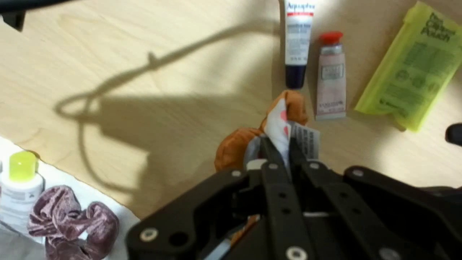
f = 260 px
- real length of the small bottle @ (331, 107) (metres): 0.077
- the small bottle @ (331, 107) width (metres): 0.023
